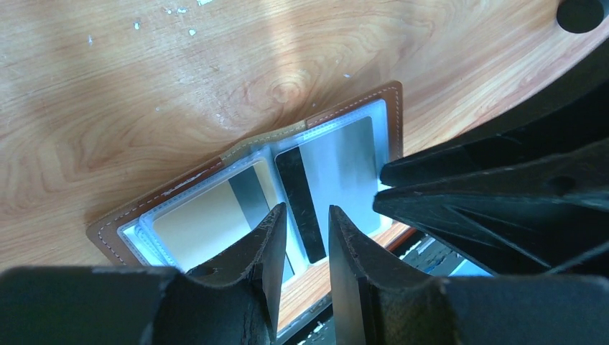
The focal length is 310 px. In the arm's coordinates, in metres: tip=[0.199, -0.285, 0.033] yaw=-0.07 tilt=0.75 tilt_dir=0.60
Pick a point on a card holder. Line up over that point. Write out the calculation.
Card holder: pixel (307, 165)
Going straight down, the gripper lands at: (287, 196)
Gap right in the picture ~ 0.012 m
Gap up in the picture ~ 0.015 m
Picture right, in the arm's axes = (cos(yaw), sin(yaw)) = (cos(-0.07), sin(-0.07)) = (0.998, -0.070)
Picture up, in the arm's axes = (-sin(yaw), cos(yaw)) = (0.070, 0.998)
Move = gap right * picture right + gap up * picture up = 0.012 * (0.998, -0.070) + 0.015 * (0.070, 0.998) = (0.013, 0.014) m
Goal = tip + move = (0.199, -0.285) + (0.013, 0.014) = (0.212, -0.271) m
Distance to move = sqrt(0.013**2 + 0.014**2) = 0.019 m
Lined up already (within 0.02 m)? 0.019 < 0.02, so yes
